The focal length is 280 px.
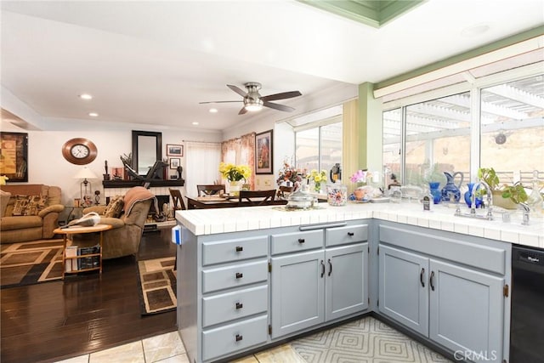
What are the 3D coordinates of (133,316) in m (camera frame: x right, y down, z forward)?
(-1.20, 1.18, 2.43)

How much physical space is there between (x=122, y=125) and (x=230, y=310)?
254 inches

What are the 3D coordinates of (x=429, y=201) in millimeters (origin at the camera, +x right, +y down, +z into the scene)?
(1305, 162, 2311)

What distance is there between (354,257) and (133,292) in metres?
2.28

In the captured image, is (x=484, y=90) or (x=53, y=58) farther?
(x=53, y=58)

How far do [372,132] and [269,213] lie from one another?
1.84 metres

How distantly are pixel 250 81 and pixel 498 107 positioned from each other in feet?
8.82

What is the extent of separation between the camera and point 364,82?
10.6 feet

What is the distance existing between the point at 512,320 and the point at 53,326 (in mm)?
3193

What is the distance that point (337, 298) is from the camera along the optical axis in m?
2.17

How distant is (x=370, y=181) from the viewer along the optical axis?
317cm

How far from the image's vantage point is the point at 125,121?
6.66 meters

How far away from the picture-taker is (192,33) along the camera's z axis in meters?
2.02

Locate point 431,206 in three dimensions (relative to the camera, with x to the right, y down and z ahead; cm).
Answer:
(137, 21, 239)

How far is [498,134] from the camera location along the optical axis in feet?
7.89

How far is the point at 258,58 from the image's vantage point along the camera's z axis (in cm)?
249

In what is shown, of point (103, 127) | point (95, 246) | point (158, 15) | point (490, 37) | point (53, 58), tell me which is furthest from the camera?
point (103, 127)

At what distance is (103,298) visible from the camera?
278 centimetres

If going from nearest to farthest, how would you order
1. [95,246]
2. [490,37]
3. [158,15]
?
[158,15] → [490,37] → [95,246]

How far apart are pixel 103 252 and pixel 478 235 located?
13.6 feet

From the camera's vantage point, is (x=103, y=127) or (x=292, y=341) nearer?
(x=292, y=341)

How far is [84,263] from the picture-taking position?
3438 millimetres

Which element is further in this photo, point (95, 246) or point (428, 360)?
point (95, 246)
